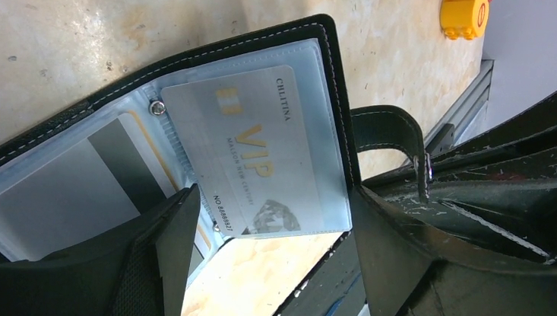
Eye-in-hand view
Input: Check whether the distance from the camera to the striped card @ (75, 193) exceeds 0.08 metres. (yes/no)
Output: Yes
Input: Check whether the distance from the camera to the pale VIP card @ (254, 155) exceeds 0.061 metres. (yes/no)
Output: Yes
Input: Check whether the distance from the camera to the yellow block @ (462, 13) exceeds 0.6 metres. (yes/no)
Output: No
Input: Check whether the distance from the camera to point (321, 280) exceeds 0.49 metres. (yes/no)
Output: No
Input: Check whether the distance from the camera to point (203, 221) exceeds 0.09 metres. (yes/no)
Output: Yes
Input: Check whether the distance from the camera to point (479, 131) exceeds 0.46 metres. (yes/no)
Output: Yes
